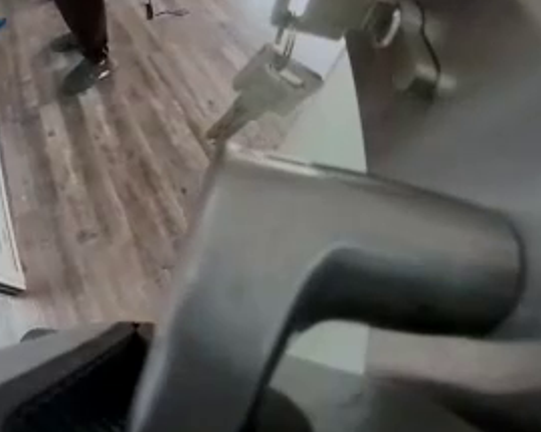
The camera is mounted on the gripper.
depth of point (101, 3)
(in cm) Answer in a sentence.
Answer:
Point (101, 3) appears at a camera distance of 85.0 cm.
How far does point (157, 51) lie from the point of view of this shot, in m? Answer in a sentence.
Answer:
Seen from the camera, point (157, 51) lies at a depth of 1.327 m.
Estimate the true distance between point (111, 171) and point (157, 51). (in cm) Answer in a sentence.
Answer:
Point (111, 171) and point (157, 51) are 73.8 cm apart.
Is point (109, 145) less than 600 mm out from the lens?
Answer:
no
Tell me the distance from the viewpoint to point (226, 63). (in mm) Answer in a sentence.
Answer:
In camera coordinates, point (226, 63) has a depth of 1441 mm.
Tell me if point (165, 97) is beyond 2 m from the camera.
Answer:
no
